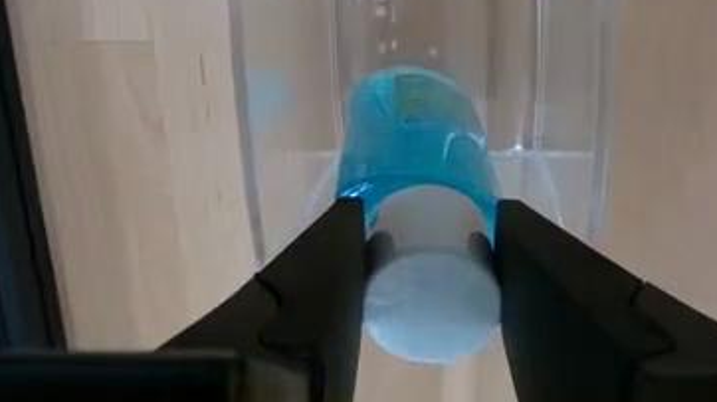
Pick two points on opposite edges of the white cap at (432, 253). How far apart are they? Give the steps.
True size ≈ 2.8 cm
Endpoints: (432, 187), (432, 363)
Size in pixels = 363 − 187 = 176 px
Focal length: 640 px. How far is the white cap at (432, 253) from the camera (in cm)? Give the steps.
Depth = focal length × true size ÷ size in pixels = 640 × 2.8 ÷ 176 = 10.2 cm
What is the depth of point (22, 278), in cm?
23.1
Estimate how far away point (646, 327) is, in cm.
6.4
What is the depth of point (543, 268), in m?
0.079
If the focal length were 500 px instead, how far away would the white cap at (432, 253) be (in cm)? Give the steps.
Depth = focal length × true size ÷ size in pixels = 500 × 2.8 ÷ 176 = 8.0 cm
